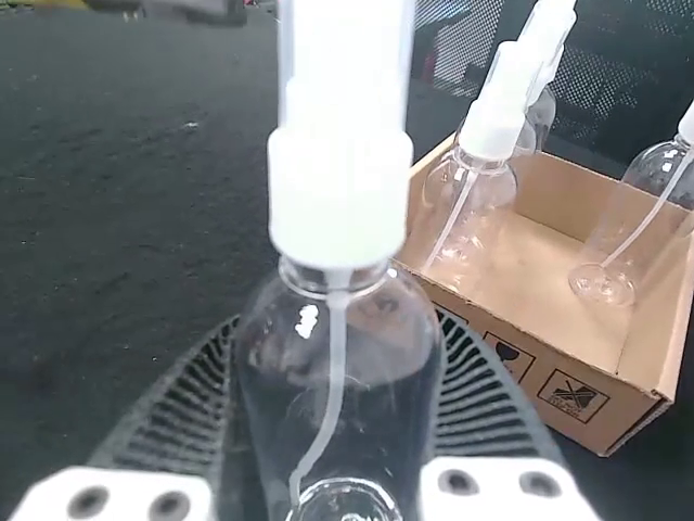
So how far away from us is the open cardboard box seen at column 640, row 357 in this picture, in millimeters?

Depth: 234 millimeters.

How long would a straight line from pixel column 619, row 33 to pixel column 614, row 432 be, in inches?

My estimate is 19.5 inches.

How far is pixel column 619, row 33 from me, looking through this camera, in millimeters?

Close to 540 millimeters.

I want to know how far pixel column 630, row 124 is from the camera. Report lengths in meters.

Pixel column 630, row 124 sits about 0.588 meters away.

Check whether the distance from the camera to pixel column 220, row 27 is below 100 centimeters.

Yes.

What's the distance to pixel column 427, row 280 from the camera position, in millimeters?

Around 228 millimeters.

